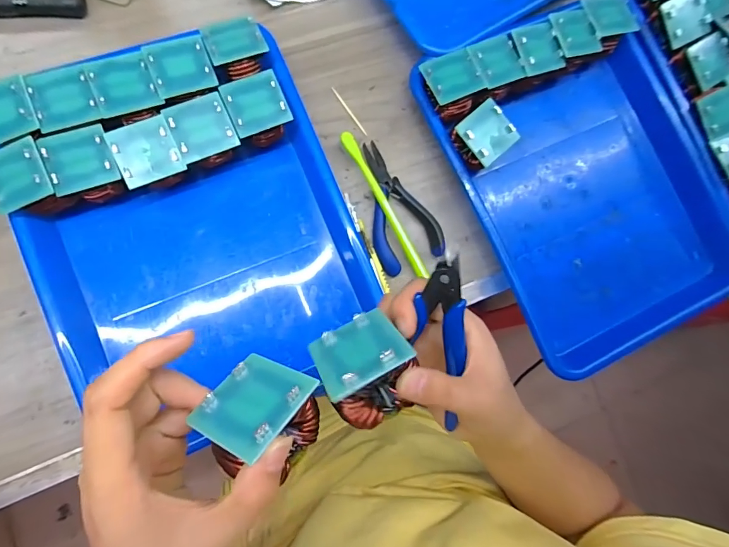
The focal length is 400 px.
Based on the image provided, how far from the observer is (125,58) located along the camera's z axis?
0.316 m

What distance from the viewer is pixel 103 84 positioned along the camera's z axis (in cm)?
31.0

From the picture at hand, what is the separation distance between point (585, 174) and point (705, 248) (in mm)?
153

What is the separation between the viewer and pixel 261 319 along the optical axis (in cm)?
34.8

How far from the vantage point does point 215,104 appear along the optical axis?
319mm

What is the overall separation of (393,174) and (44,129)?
0.284 metres

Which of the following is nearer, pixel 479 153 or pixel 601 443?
pixel 479 153

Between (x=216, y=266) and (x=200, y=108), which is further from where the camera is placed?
(x=216, y=266)

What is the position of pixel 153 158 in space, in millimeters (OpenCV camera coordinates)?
(-166, -91, 312)

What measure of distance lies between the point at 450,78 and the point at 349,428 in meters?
0.348

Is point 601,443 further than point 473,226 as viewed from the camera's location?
Yes

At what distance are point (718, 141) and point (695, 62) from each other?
0.085 metres

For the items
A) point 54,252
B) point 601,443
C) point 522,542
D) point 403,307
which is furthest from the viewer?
point 601,443

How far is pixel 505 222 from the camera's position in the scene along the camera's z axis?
39.3 centimetres

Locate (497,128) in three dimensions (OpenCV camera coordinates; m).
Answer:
(0.119, -0.130, 0.354)

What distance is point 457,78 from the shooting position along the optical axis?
13.88 inches

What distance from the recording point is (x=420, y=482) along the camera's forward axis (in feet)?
1.117

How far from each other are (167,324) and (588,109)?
0.479m

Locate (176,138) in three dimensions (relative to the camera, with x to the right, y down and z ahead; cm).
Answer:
(-14.9, -10.8, 31.4)

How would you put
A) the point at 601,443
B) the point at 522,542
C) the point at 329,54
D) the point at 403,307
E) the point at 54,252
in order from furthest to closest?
the point at 601,443, the point at 329,54, the point at 54,252, the point at 522,542, the point at 403,307

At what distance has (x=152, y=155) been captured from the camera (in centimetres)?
31.2

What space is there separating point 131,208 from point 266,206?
11.5 centimetres

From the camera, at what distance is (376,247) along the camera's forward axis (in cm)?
36.4
